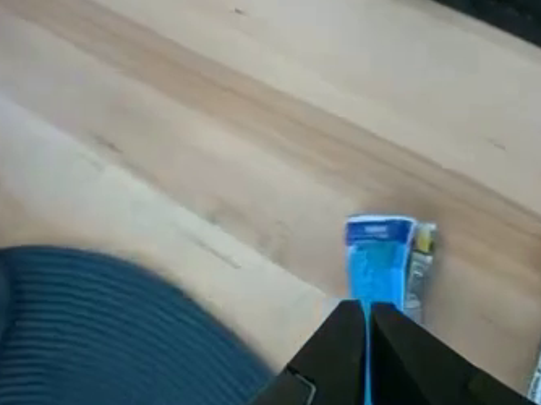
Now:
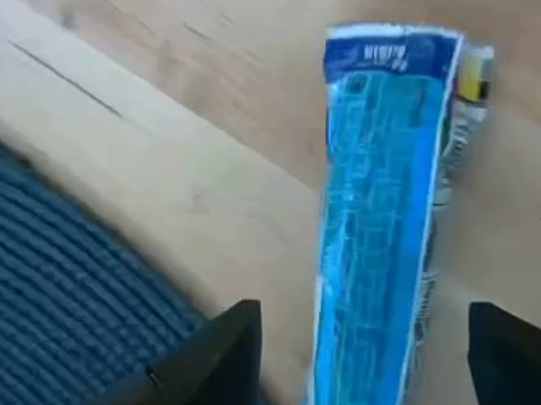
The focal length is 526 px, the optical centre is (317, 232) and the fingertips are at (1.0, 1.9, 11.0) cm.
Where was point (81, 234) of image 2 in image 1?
[215, 337]
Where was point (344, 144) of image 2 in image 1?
[356, 278]
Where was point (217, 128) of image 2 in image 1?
[290, 273]
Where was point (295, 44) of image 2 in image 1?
[331, 226]
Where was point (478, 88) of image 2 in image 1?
[429, 245]
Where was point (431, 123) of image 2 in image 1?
[398, 266]
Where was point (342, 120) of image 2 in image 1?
[354, 266]
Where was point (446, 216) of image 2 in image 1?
[419, 316]
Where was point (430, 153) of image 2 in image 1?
[399, 281]
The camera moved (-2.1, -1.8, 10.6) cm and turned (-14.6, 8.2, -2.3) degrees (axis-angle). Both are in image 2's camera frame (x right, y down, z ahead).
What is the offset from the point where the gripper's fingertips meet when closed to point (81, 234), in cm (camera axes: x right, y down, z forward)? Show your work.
Same point in image 1: (215, 337)
Lens distortion: small
Corrected for the turn = (215, 337) rotated by (14.6, -8.2, 2.3) degrees = (135, 197)
Disparity in x = 135 - 81 = 54 px
Pixels from centre = 135 - 317 = -182 px
Depth = (focal length * move right - pixels from centre * move ahead) / disparity = (526 * (-2.1) - (-182) * 10.6) / 54 = (-1104.6 - (-1929.2)) / 54 = 824.6 / 54 = 15.3 cm
Right of the camera = (x - centre x) * depth / focal length = (81 - 317) * 15.3 / 526 = -6.9 cm
Down from the camera = (y - centre y) * depth / focal length = (234 - 232) * 15.3 / 526 = 0.1 cm
Offset = (right, down, depth) - fingertips = (-6.9, 0.1, 15.3) - (1.0, 1.9, 11.0) = (-7.9, -1.8, 4.3) cm
Would closing now pinch that exact spot? no
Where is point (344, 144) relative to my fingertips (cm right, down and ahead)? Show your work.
Same point in image 1: (356, 278)
Lens distortion: small
Corrected for the turn = (356, 278) rotated by (14.6, -8.2, 2.3) degrees = (281, 143)
Disparity in x = 281 - 344 = -63 px
Pixels from centre = 281 - 317 = -36 px
Depth = (focal length * move right - pixels from centre * move ahead) / disparity = (526 * (-2.1) - (-36) * 10.6) / (-63) = (-1104.6 - (-381.6)) / (-63) = -723 / (-63) = 11.5 cm
Right of the camera = (x - centre x) * depth / focal length = (344 - 317) * 11.5 / 526 = 0.6 cm
Down from the camera = (y - centre y) * depth / focal length = (144 - 232) * 11.5 / 526 = -1.9 cm
Offset = (right, down, depth) - fingertips = (0.6, -1.9, 11.5) - (1.0, 1.9, 11.0) = (-0.4, -3.8, 0.5) cm
Would closing now pinch that exact spot? no
